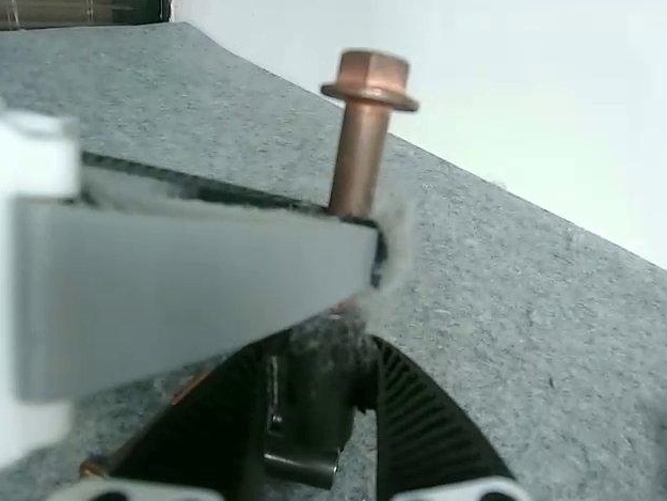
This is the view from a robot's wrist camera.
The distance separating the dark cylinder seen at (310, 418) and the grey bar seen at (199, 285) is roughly 6.3 cm.
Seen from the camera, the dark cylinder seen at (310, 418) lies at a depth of 11.5 cm.
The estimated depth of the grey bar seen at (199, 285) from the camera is 6.5 cm.
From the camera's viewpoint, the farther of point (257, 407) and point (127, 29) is point (127, 29).
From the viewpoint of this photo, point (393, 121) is 51.0 cm away.
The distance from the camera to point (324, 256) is 8.8 cm.
